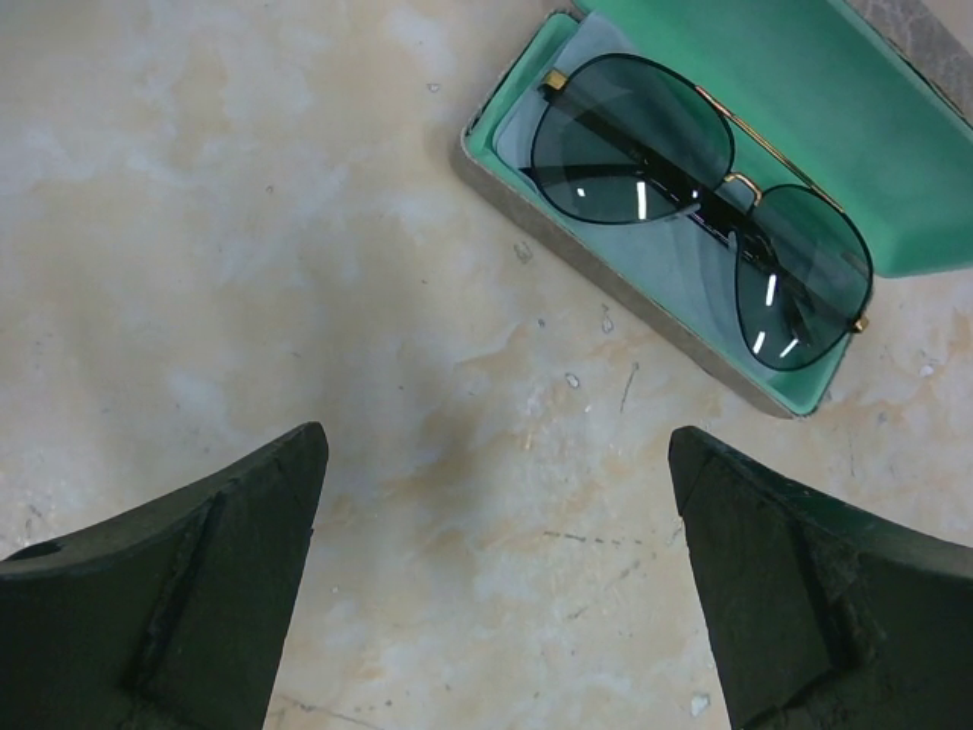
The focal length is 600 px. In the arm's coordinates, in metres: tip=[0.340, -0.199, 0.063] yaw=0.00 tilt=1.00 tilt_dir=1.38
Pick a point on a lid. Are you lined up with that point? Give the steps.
Lid: at (815, 76)
Where the gripper would land if lowered vertically: (460, 439)
Error right in the picture: about 0.090 m
Error up in the picture: about 0.102 m
Picture right, in the arm's axes = (cos(yaw), sin(yaw)) = (cos(0.00), sin(0.00)) = (1.000, 0.000)
Picture up, in the arm's axes = (-sin(yaw), cos(yaw)) = (0.000, 1.000)
Move = error right * picture right + error up * picture up = 0.090 * (1.000, 0.000) + 0.102 * (0.000, 1.000) = (0.090, 0.102) m
Target = tip + move = (0.340, -0.199) + (0.090, 0.102) = (0.430, -0.097) m
Distance to move = sqrt(0.090^2 + 0.102^2) = 0.136 m
Lined up (within 0.02 m)? 0.136 >= 0.02, so no
